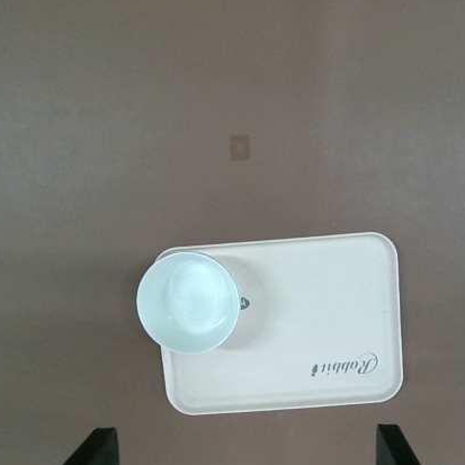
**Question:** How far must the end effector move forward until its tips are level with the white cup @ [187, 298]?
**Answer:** 0.380 m

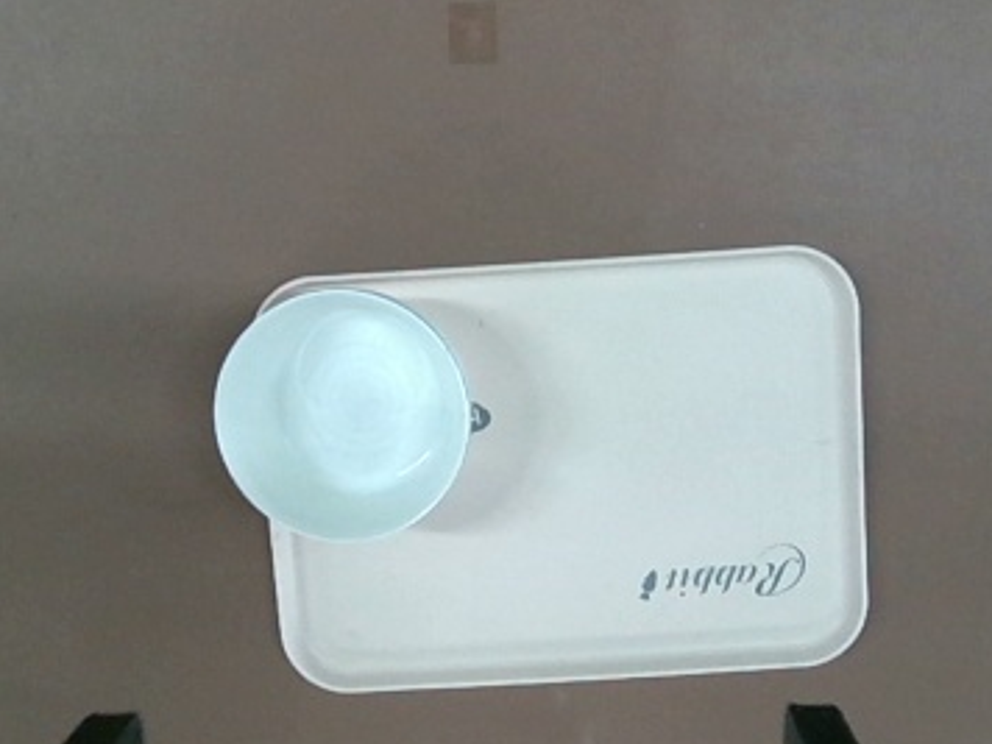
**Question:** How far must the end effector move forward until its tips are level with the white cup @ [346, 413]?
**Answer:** 0.380 m

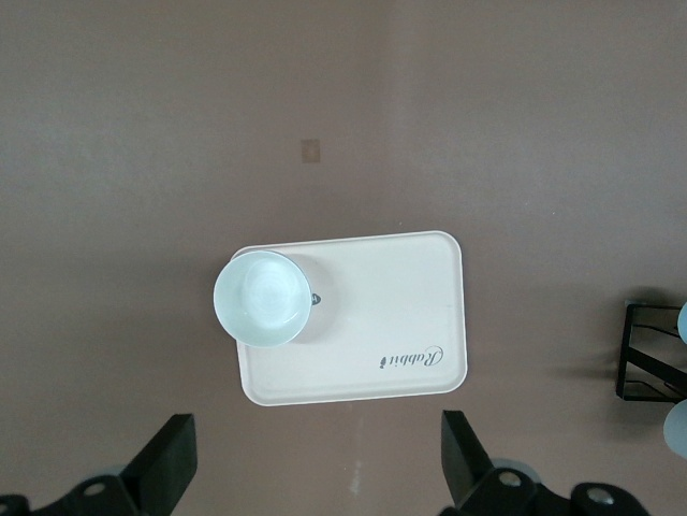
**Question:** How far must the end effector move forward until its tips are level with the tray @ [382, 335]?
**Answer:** 0.393 m

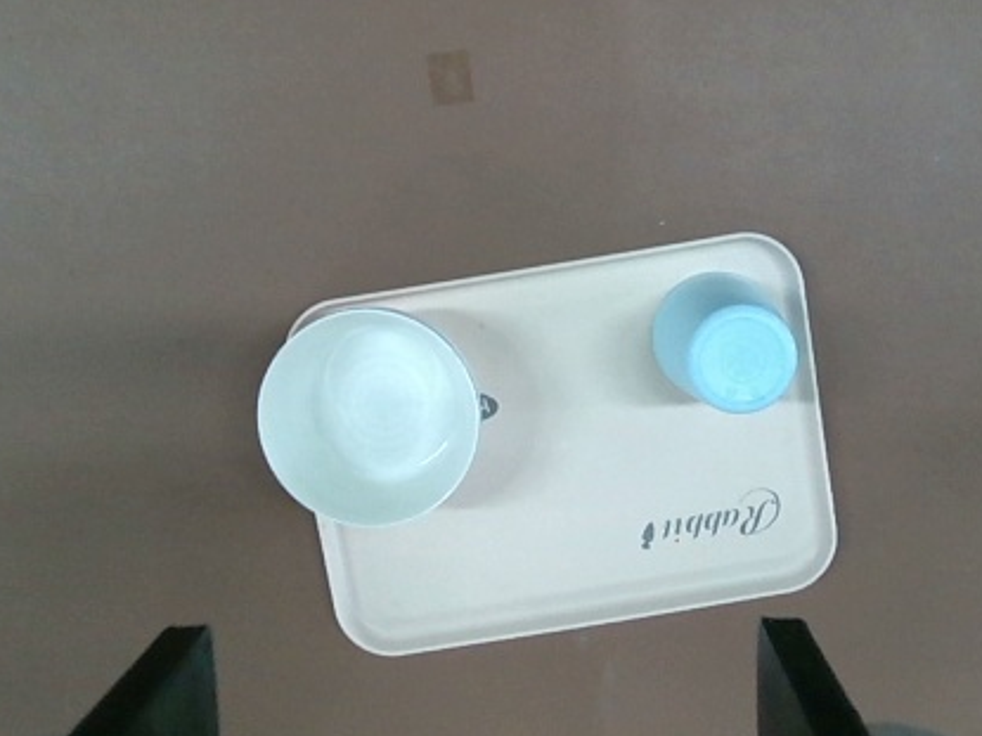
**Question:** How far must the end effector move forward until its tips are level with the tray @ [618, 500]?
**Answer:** 0.384 m

